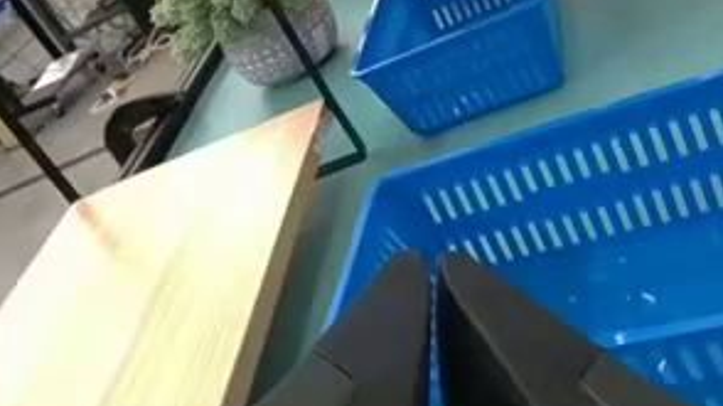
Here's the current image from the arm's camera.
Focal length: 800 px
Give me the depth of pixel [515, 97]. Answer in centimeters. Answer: 60.6 cm
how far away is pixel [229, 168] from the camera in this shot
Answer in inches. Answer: 23.9 in
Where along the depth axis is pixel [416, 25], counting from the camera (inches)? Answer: 29.5 in
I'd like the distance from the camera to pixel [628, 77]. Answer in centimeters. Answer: 55.7 cm
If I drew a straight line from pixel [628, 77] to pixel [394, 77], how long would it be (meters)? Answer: 0.170 m
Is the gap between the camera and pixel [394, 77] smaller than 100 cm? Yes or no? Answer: yes
